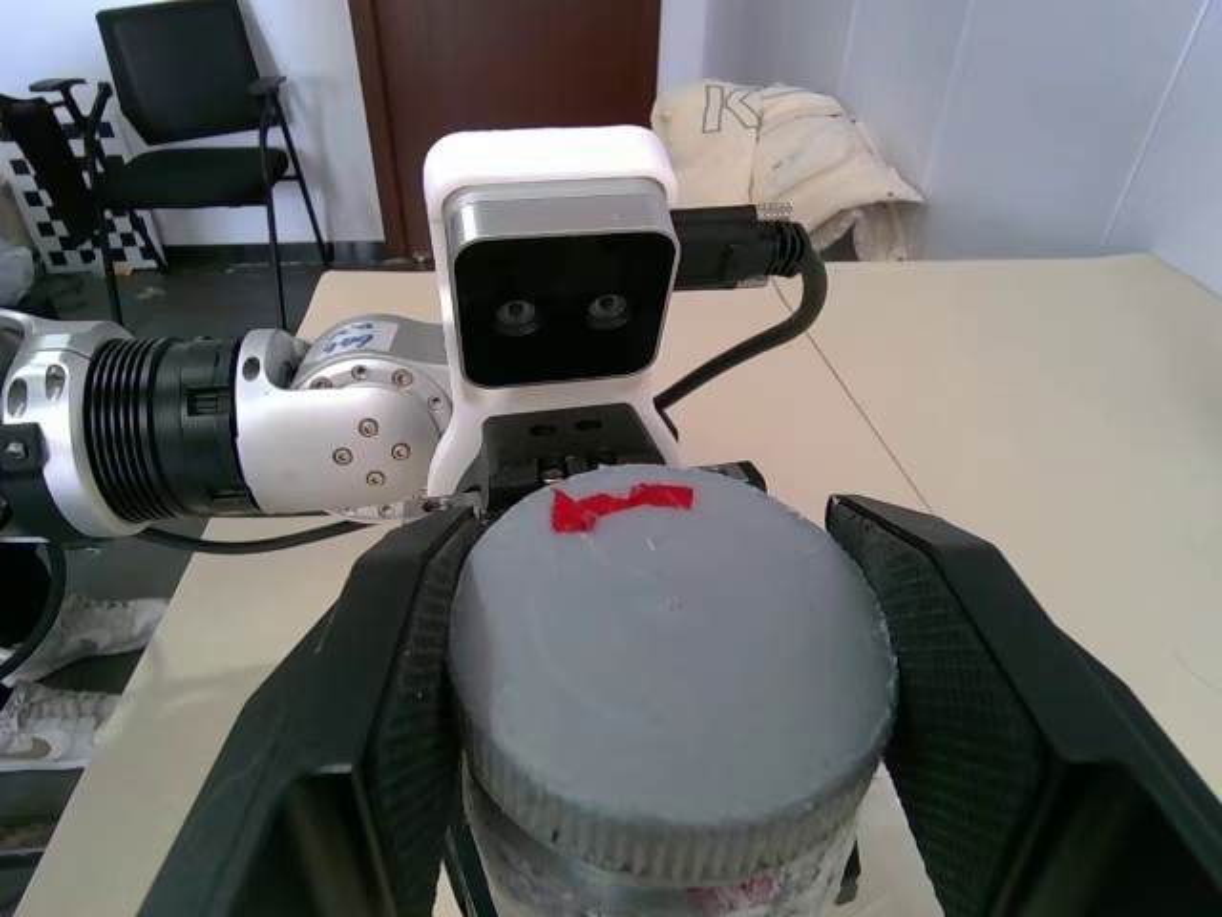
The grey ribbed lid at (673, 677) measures 4.4 centimeters across.
